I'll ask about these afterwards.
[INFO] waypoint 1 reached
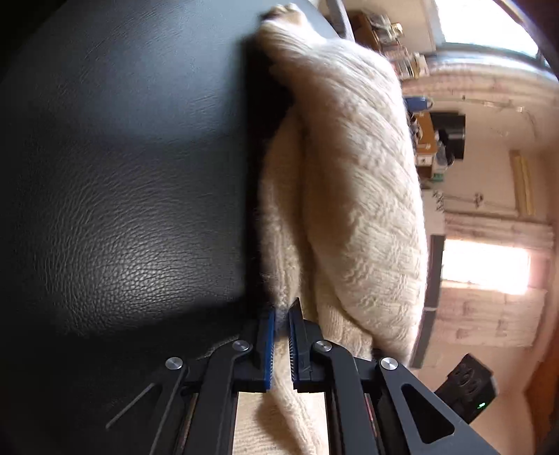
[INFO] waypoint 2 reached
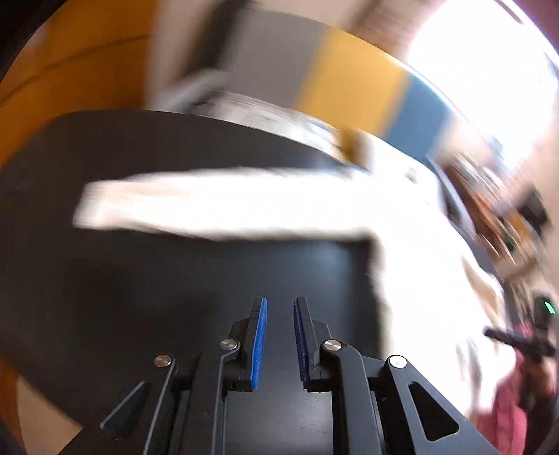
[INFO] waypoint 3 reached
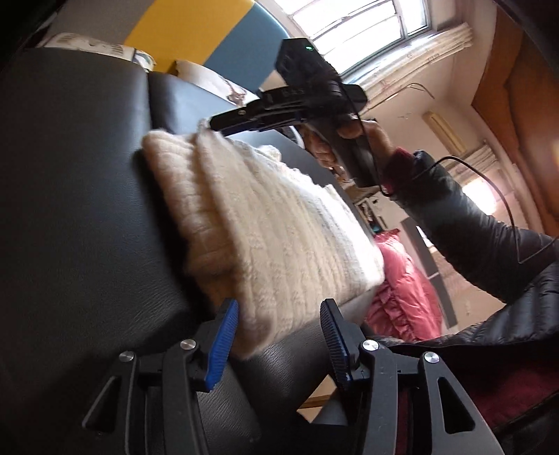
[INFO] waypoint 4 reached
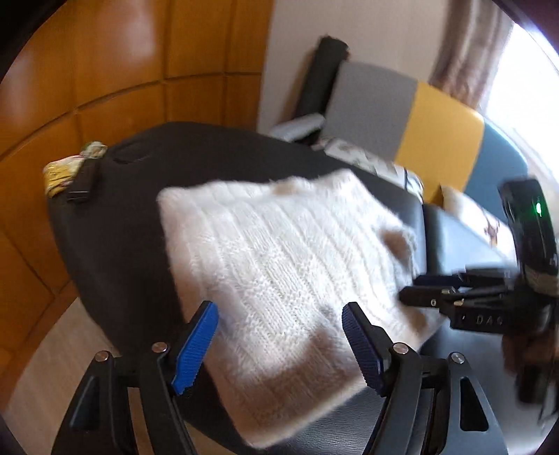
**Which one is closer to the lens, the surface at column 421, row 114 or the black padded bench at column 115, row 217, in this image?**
the black padded bench at column 115, row 217

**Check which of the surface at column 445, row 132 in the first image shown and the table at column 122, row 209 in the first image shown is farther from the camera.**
the surface at column 445, row 132 in the first image shown

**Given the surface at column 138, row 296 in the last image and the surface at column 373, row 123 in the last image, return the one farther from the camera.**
the surface at column 373, row 123 in the last image

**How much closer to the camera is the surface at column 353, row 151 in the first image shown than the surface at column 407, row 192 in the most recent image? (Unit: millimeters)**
348 mm

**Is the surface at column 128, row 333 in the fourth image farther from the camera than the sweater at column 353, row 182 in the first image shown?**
yes

